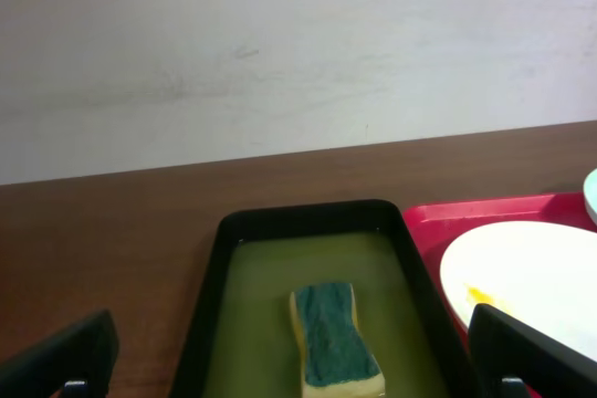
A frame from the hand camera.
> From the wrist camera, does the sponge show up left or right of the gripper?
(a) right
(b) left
(a)
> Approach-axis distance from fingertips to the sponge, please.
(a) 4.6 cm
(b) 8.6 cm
(b)
